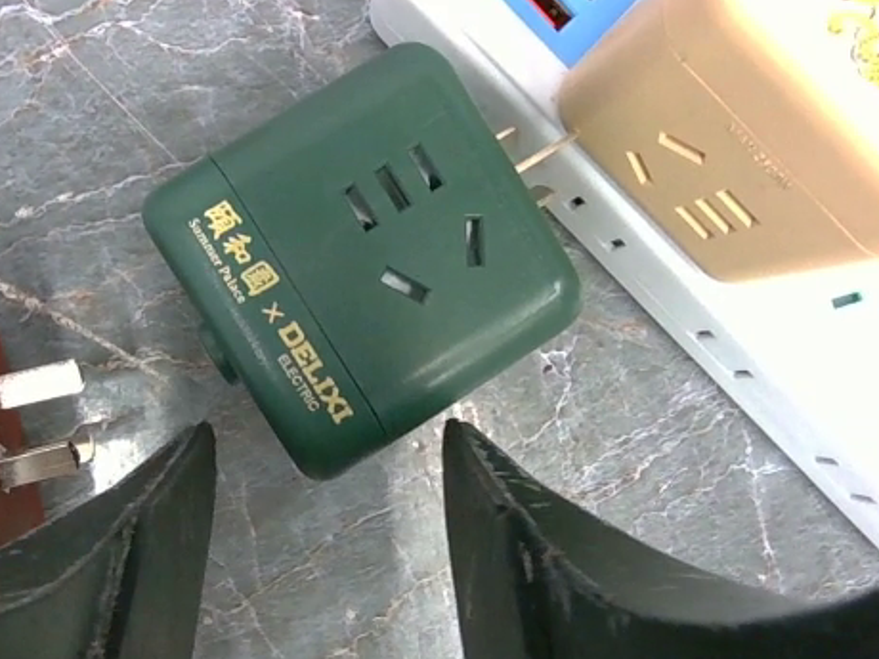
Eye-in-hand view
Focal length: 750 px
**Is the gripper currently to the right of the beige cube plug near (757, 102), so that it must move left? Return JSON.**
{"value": false}

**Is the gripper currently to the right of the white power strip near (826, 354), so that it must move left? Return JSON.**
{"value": false}

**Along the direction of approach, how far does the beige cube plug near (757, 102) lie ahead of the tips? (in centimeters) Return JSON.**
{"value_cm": 1.4}

